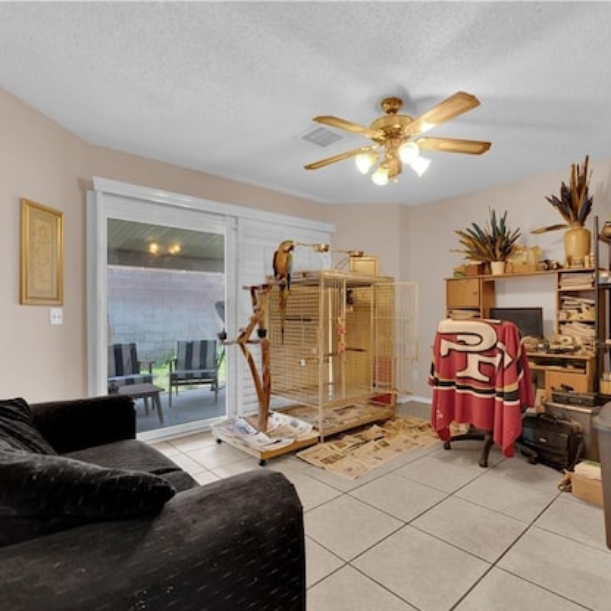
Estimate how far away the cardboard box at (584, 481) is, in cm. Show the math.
Opposite edges: (588, 460), (588, 504)
Actual span ~ 26.7 cm
Span in pixels = 504 - 460 = 44 px
Focal length ~ 370 px
Depth = focal length * actual span / span in pixels = 370 * 26.7 / 44 = 224.5 cm
